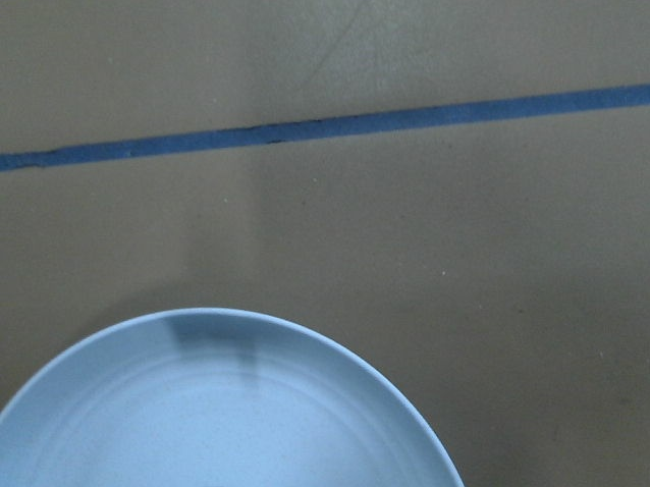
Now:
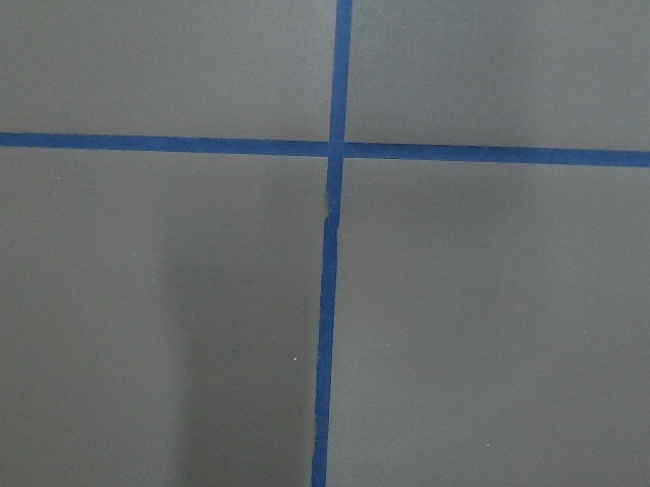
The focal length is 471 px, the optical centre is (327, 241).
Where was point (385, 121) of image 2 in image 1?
out of view
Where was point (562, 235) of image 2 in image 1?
out of view
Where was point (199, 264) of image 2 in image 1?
[549, 273]
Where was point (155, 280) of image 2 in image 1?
[484, 305]
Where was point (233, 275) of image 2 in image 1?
[606, 282]
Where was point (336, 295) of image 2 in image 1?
out of view
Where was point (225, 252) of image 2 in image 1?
[587, 249]
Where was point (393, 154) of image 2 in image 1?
out of view
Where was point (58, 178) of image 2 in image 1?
[318, 178]
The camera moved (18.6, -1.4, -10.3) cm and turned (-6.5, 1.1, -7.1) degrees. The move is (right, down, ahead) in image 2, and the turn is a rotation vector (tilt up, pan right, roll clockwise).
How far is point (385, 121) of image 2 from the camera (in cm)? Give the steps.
Same point in image 1: out of view, so can't triangulate
Estimated depth ≈ 31.2 cm
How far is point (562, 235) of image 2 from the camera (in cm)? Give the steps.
Same point in image 1: out of view, so can't triangulate
Estimated depth ≈ 30.5 cm
